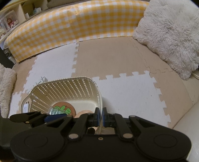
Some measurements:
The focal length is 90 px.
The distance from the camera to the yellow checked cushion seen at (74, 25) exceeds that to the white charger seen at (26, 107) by 113 millimeters.
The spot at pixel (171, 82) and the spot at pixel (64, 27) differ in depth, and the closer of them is the spot at pixel (171, 82).
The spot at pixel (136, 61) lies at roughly 340 millimeters from the camera.
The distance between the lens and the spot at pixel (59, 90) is 234 millimeters.
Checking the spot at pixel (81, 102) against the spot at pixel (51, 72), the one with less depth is the spot at pixel (81, 102).
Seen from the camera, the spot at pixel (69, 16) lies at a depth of 320 millimeters.
